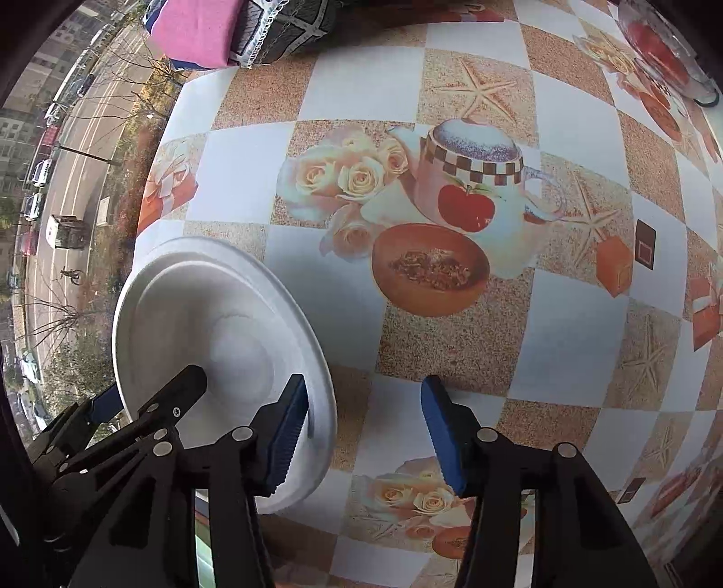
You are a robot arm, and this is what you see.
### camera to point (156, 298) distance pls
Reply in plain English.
From the lens, point (156, 298) is about 12.1 cm away.

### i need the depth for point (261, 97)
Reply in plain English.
In this image, the depth of point (261, 97) is roughly 12.8 cm.

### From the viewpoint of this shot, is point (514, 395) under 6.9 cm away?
Nope.

